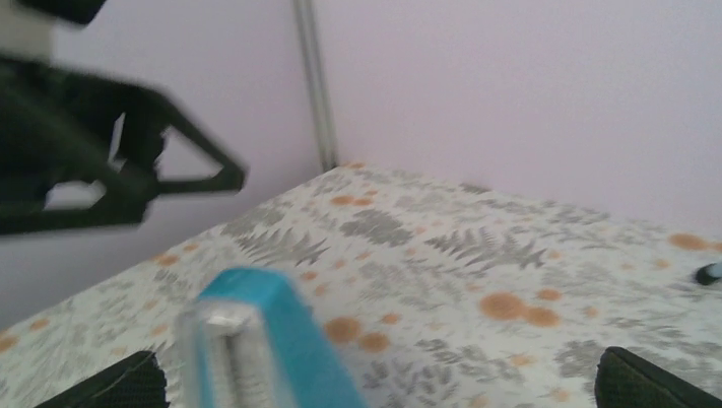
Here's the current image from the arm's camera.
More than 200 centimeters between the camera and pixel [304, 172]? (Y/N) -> N
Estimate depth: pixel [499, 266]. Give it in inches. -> 20.6 inches
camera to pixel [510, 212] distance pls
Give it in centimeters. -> 64.0 centimeters
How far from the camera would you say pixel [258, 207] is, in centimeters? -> 77.3 centimeters
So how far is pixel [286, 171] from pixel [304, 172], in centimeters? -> 4.5 centimeters
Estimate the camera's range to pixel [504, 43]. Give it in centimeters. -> 61.1 centimeters
